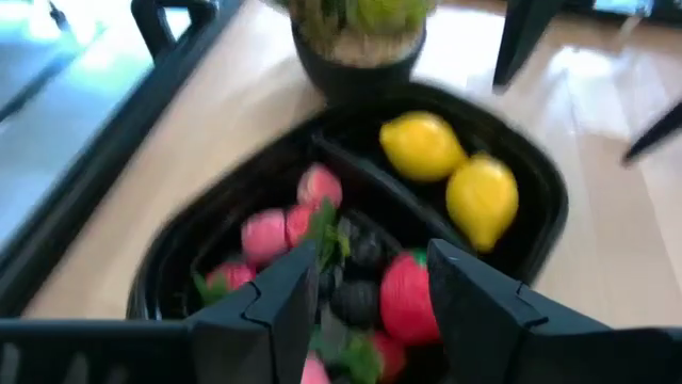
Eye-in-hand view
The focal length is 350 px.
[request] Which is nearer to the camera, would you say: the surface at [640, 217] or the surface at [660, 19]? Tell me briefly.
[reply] The surface at [640, 217] is in front.
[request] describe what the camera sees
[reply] A blurry view past dark gripper fingers of a black divided tray on a light wood surface, with yellow lemon-like items on one side and red, pink and dark items with green leaves on the other.
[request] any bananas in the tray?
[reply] No, none visible.
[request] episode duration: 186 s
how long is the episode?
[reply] 186 s
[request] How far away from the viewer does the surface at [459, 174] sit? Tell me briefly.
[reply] 22.6 cm, roughly.
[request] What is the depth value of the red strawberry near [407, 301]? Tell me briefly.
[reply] About 17.5 cm.
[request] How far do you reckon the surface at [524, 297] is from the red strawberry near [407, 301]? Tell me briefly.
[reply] My estimate is 11.2 cm.
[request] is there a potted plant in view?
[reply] Yes, there's a plant in a dark pot behind the tray.
